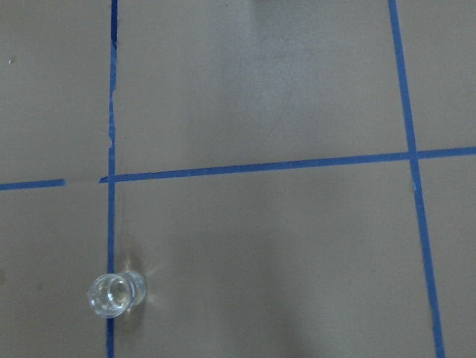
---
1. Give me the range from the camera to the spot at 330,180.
Approx. 45.1 centimeters.
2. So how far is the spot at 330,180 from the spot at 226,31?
Approx. 26.2 centimeters.
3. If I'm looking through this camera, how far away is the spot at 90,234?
Approx. 48.6 centimeters.
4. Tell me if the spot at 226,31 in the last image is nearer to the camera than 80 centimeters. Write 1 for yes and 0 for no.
1
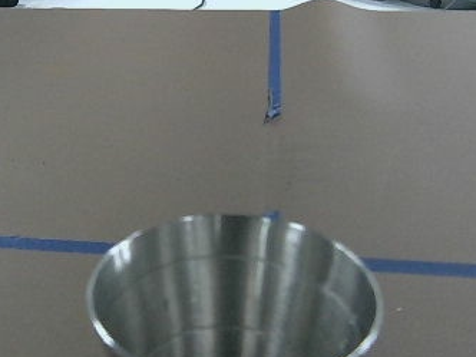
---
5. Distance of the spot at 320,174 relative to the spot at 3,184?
Approx. 19.3 centimeters.
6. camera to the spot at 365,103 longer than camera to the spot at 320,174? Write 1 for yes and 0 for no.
1
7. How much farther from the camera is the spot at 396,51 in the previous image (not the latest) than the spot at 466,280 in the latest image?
13.1 centimeters.
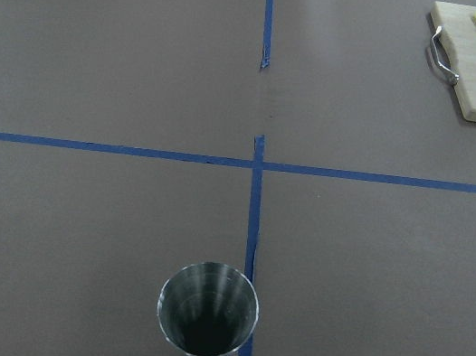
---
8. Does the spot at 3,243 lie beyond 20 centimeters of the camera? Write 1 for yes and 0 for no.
1
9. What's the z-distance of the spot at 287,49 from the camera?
Approx. 53.5 centimeters.
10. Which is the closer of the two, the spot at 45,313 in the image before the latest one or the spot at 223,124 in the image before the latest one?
The spot at 45,313 in the image before the latest one.
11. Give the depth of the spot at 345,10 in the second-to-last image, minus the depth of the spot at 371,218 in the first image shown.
23.4 centimeters.
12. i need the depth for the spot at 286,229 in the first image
Approx. 44.9 centimeters.
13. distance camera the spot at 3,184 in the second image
Approx. 39.7 centimeters.
